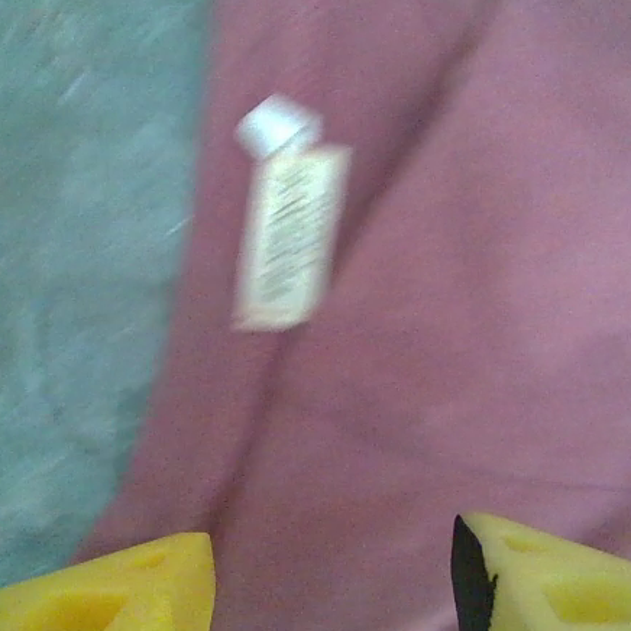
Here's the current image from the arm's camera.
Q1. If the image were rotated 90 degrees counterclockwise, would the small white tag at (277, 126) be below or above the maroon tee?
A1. below

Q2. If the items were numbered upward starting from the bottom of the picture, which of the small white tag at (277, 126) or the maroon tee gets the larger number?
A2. the small white tag

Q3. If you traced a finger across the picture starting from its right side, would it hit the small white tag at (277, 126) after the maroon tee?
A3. yes

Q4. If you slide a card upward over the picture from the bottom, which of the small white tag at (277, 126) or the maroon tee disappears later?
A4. the small white tag

